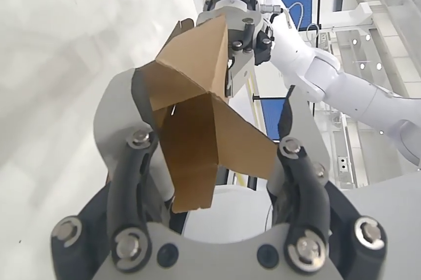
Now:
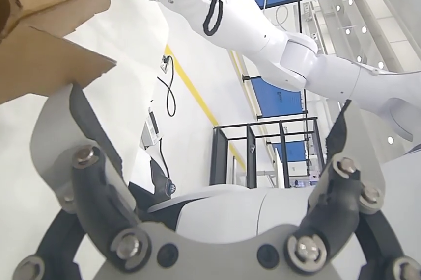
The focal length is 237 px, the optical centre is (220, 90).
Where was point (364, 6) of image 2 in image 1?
[381, 43]
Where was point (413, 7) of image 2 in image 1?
out of view
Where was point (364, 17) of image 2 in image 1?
[380, 54]
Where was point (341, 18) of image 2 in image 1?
[357, 52]
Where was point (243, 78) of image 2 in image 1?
[253, 98]
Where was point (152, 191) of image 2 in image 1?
hidden
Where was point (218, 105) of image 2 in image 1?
hidden
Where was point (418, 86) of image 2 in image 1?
out of view
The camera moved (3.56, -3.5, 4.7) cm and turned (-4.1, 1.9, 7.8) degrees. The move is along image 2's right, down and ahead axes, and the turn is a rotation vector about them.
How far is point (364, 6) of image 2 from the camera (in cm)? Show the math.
Same point in image 1: (381, 43)
Lens distortion: too large to triangulate
Depth ~ 511.4 cm
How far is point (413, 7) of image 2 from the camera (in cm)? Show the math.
Same point in image 1: out of view, so can't triangulate
Depth ~ 420.7 cm
